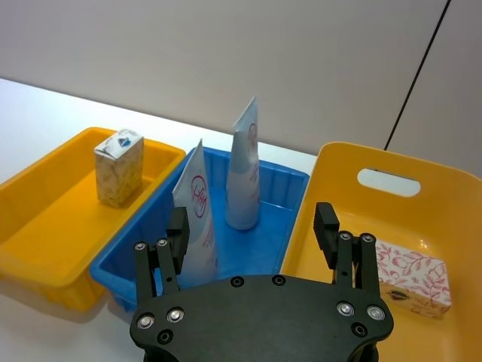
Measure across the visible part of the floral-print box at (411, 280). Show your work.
Physical size ≈ 6.9 cm
Edges: (403, 308), (420, 252)
Size in the image = √((420 - 403)² + (308 - 252)²) = 59 px
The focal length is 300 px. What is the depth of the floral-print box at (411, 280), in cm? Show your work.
Depth = focal length · physical size / size in the image = 300 · 6.9 / 59 = 35.1 cm
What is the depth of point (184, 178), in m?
0.218
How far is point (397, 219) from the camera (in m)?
0.401
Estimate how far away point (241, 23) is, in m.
0.479
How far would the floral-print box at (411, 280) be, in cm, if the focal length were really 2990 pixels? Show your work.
Depth = focal length · physical size / size in the image = 2990 · 6.9 / 59 = 349.7 cm
